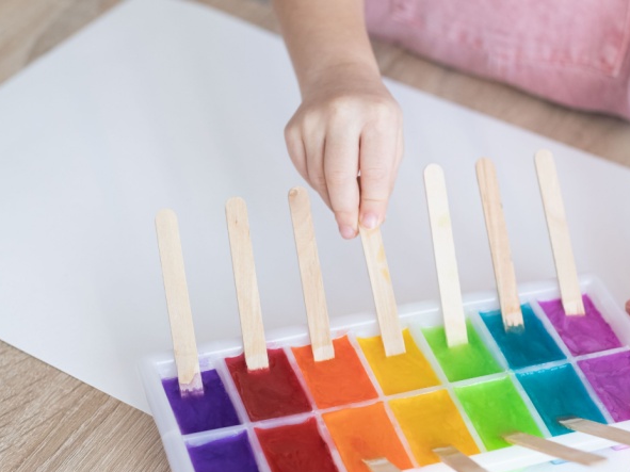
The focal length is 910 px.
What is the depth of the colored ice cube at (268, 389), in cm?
56.7
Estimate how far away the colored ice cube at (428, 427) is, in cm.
55.3
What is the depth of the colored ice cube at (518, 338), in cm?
62.2
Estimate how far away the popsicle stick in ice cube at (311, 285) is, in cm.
59.8
